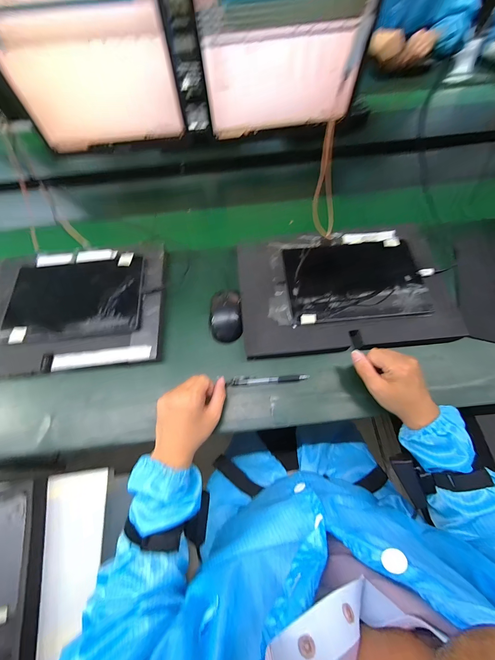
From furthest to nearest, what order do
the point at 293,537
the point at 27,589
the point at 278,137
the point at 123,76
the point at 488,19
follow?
the point at 488,19 > the point at 278,137 > the point at 123,76 > the point at 27,589 > the point at 293,537

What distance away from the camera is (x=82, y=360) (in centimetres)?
44.5

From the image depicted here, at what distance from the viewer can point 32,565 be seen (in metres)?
0.424

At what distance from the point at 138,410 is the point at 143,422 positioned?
2.3 centimetres

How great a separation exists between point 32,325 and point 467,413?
0.810 m

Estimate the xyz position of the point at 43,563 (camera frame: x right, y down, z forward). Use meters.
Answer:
(-0.354, 0.406, 0.443)

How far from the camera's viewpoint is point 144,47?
50.9 centimetres

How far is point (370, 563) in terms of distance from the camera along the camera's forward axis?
231 mm

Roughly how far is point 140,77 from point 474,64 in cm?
126.1

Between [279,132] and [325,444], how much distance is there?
80.8 cm

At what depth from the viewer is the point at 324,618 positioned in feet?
0.616

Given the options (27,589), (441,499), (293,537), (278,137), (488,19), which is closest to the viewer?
(293,537)

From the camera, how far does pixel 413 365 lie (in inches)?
14.32

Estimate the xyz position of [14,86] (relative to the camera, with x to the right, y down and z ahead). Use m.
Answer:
(-0.486, -0.508, 0.532)

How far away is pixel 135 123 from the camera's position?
61.5 cm

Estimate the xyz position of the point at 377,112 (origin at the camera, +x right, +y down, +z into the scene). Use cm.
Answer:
(51.8, -86.7, 101.6)

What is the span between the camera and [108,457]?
80.9 cm

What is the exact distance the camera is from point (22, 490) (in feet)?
1.527

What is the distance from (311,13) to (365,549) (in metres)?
0.833

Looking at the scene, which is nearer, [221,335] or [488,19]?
[221,335]

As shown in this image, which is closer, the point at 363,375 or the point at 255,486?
the point at 363,375

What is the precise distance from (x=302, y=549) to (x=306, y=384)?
22.2 centimetres

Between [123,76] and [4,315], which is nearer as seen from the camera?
[4,315]
